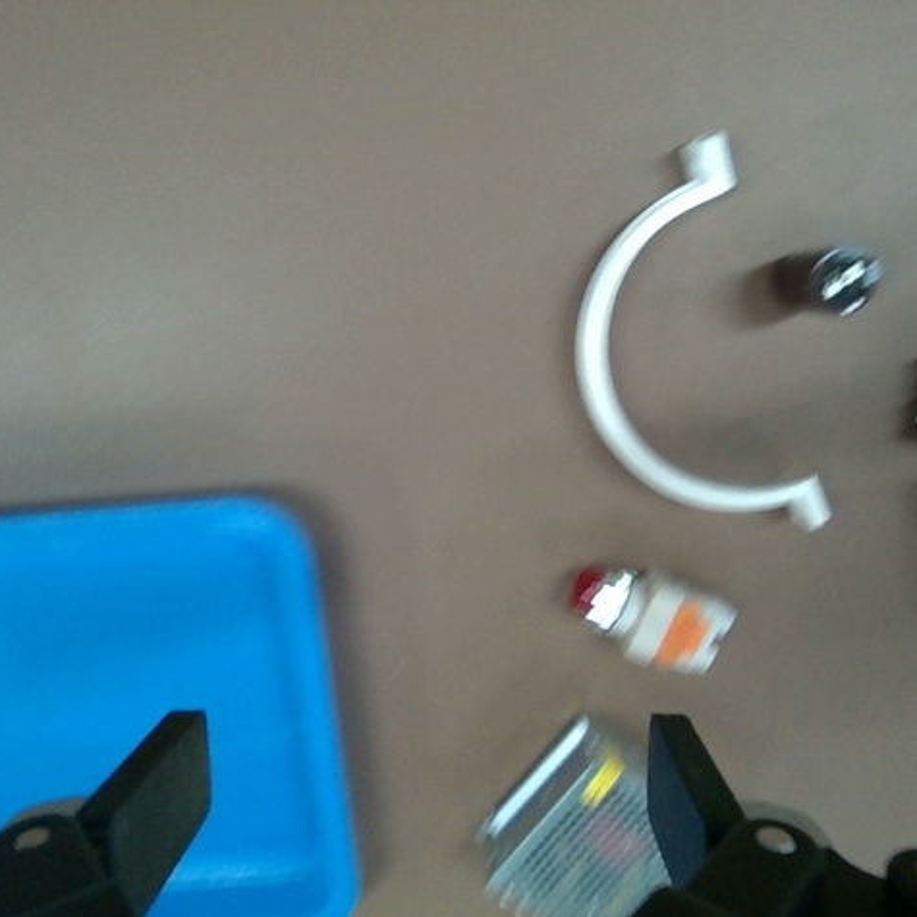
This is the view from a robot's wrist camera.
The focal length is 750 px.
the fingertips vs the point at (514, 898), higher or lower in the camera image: higher
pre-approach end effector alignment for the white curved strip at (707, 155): 0.115 m right; 0.190 m up
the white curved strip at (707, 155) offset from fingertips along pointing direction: 0.190 m
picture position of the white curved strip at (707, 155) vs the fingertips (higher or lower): higher
